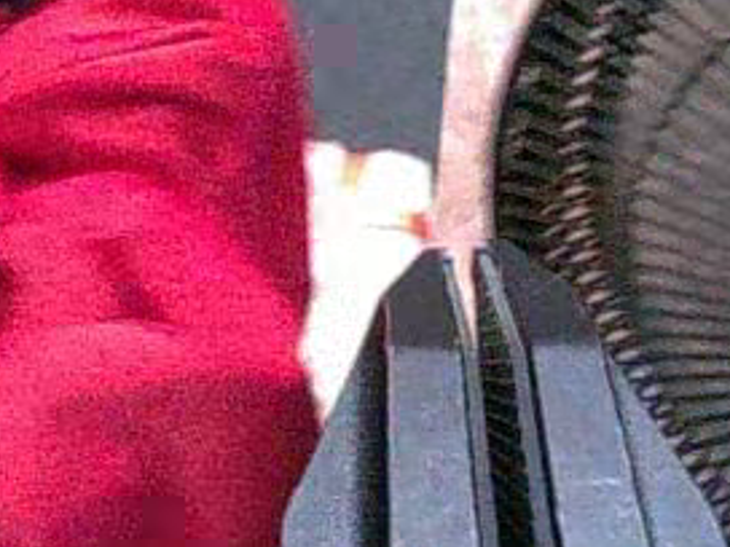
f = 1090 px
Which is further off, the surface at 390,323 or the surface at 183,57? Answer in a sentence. Seen from the camera, of the surface at 390,323 and the surface at 183,57 the further one is the surface at 183,57.
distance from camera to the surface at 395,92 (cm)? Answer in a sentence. In camera coordinates, the surface at 395,92 has a depth of 88.9 centimeters.
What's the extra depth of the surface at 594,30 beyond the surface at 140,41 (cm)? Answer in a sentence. The front-to-back separation from the surface at 140,41 back to the surface at 594,30 is 4.6 centimeters.
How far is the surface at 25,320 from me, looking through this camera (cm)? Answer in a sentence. The distance from the camera to the surface at 25,320 is 24.6 centimeters.
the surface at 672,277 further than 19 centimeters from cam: Yep.
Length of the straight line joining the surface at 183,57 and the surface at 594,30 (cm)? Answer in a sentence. In the real scene, the surface at 183,57 and the surface at 594,30 are separated by 12.6 centimeters, point to point.
